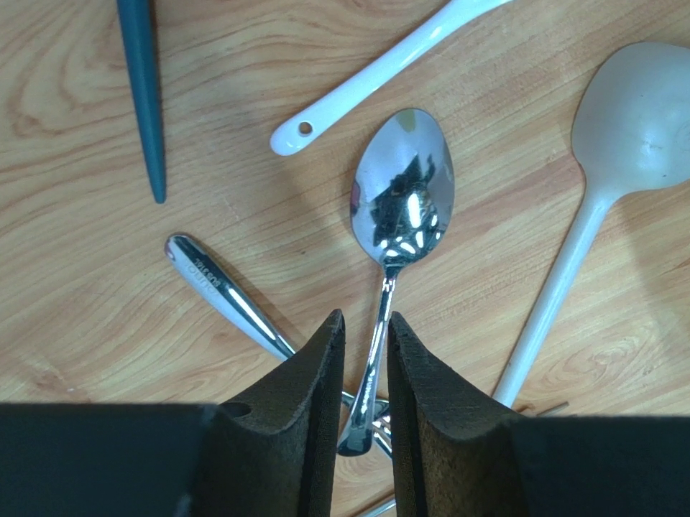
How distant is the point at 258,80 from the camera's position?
0.15 meters

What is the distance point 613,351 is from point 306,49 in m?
0.19

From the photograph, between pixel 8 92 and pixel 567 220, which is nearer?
pixel 8 92

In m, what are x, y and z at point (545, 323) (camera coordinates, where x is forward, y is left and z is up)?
(0.197, -0.087, -0.028)

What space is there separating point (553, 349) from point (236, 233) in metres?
0.15

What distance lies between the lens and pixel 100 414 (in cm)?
3.4

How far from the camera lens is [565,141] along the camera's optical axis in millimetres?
164

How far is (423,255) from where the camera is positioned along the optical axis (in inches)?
6.56

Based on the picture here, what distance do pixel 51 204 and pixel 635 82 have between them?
0.20 m

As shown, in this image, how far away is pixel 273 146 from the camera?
158 millimetres

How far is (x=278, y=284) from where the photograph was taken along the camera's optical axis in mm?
186

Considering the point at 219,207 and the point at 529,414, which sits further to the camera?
the point at 529,414

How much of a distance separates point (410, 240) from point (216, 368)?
0.346 feet

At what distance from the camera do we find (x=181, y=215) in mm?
171

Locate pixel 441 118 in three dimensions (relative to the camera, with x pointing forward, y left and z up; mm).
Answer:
(158, -33, 48)

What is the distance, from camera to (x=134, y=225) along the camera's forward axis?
0.563 feet

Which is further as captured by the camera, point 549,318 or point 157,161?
point 549,318
